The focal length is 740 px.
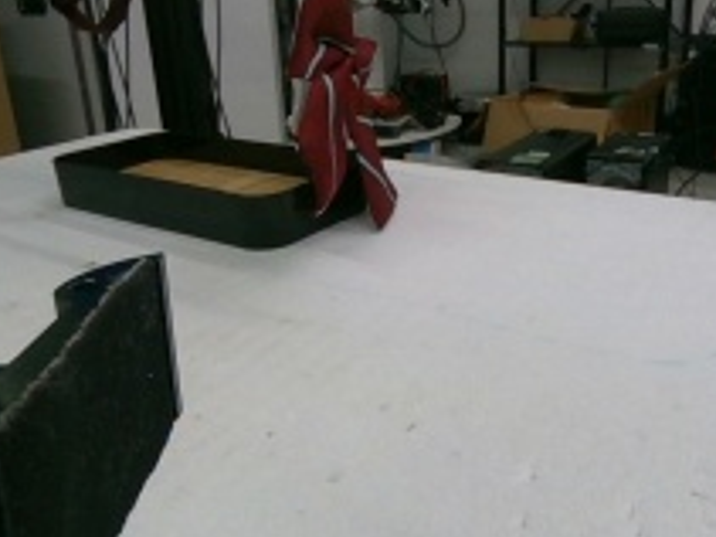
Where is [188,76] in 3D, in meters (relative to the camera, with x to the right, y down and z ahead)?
(-0.321, -0.365, 1.416)

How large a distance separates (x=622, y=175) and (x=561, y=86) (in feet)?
5.393

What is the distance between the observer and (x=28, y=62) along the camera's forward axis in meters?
2.272

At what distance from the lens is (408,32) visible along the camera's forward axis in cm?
354.2

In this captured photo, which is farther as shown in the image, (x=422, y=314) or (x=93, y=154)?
(x=93, y=154)

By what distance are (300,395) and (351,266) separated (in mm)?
118

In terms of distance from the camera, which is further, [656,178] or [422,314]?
[656,178]

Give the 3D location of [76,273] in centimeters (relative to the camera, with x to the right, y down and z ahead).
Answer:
(-14.2, 0.3, 37.9)

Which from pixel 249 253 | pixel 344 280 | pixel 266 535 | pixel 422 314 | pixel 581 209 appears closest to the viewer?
pixel 266 535

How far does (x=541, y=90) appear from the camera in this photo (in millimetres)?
2997

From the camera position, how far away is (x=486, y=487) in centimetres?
20.5

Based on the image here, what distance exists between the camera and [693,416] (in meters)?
0.229

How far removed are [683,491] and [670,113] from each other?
280.5 centimetres

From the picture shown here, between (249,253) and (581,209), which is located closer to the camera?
(249,253)

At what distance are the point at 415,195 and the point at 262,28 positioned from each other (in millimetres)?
2361

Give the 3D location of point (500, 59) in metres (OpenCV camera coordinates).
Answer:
(0.640, -0.936, 3.275)

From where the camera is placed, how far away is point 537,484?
0.205 metres

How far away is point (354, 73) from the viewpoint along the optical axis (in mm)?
385

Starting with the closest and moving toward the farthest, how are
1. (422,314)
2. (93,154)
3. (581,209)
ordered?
(422,314), (581,209), (93,154)

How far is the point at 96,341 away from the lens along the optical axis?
7.7 cm

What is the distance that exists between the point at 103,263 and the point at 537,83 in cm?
317.8

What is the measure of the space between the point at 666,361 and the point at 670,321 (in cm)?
3.5

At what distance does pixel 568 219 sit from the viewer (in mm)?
412
